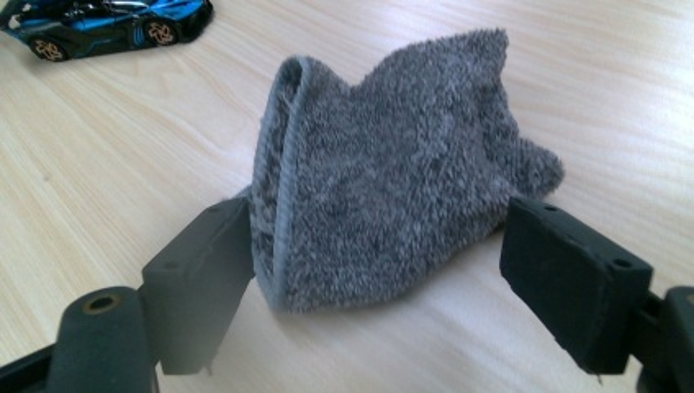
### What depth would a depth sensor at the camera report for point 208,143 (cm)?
21.7

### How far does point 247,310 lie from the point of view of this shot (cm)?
16.1

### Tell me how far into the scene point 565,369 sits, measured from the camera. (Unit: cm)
13.7

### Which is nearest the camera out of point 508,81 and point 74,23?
point 508,81

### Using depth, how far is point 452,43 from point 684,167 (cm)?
13.1

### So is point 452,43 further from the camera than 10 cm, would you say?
yes

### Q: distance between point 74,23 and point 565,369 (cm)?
36.7

